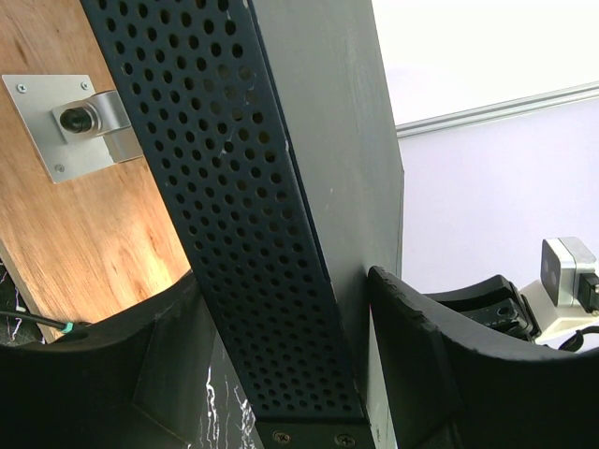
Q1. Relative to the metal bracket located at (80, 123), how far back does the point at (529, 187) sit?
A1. Roughly 54.6 cm.

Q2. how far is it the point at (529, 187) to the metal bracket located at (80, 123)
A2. Roughly 93.9 cm.

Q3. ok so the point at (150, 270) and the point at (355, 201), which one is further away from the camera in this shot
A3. Looks like the point at (150, 270).

